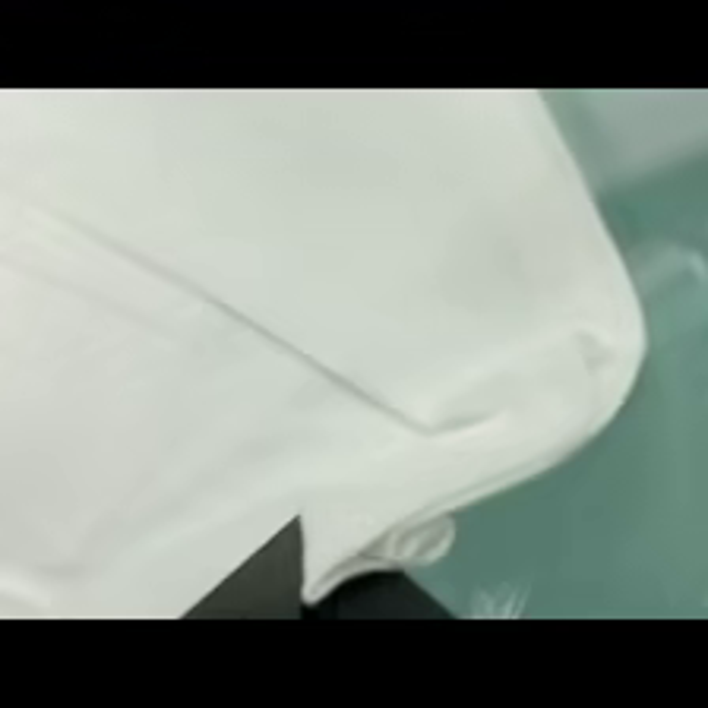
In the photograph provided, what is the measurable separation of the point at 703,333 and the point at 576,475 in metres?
0.060

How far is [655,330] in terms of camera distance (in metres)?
0.201

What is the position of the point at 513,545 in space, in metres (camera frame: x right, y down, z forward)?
(0.073, 0.053, 0.255)

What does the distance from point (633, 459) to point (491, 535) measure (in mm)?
61

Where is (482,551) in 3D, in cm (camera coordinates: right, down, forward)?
(6.4, 5.7, 26.4)

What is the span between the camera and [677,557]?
22.1 cm

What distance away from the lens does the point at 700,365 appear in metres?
0.196

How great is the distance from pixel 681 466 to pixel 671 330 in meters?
0.041

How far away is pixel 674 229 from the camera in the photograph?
0.618 ft

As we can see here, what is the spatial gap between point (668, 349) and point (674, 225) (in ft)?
0.111

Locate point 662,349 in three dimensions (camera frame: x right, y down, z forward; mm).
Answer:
(98, -12, 201)

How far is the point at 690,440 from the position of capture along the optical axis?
20.5 centimetres

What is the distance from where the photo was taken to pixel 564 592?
24.8cm

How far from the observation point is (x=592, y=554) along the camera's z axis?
0.780ft

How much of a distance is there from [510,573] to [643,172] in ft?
0.465

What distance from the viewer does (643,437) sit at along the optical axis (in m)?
0.213

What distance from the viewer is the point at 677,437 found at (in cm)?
20.7
